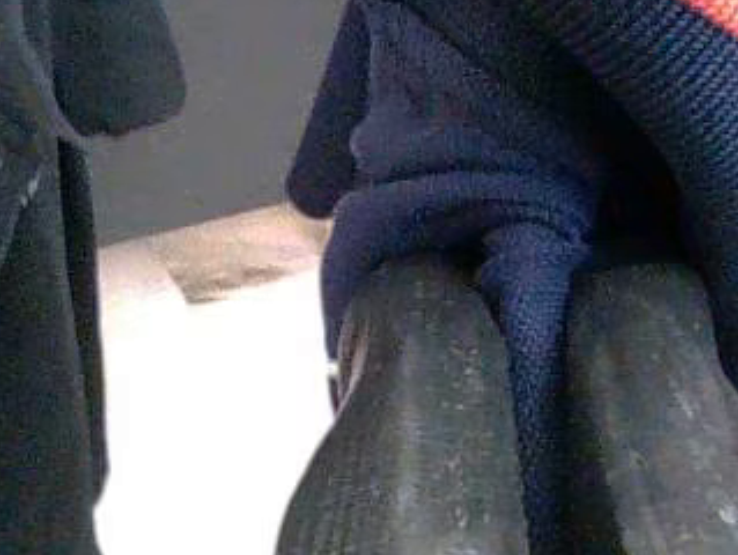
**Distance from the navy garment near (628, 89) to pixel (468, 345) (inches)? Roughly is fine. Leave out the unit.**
1

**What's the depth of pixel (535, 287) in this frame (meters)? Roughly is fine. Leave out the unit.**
0.08

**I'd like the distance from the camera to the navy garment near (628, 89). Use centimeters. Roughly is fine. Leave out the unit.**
7

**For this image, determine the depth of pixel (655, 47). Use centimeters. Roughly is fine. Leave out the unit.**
7

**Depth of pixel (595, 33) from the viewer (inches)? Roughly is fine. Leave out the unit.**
3

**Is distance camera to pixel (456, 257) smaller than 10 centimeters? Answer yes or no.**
Yes.

